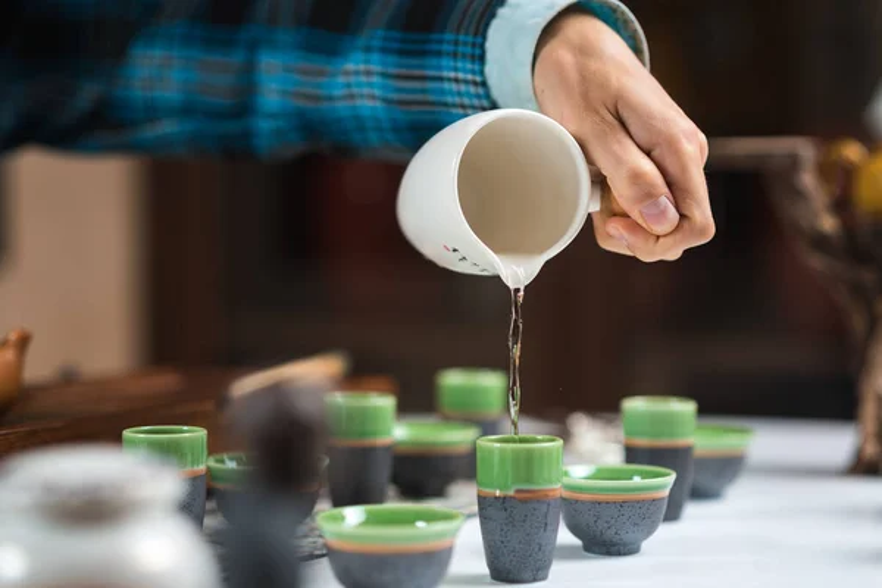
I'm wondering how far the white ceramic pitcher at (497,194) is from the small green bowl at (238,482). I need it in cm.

21.3 centimetres.

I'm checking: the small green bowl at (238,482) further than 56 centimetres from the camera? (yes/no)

Yes.

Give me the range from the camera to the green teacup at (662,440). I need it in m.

0.942 metres.

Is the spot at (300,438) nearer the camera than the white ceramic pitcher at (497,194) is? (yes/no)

Yes.

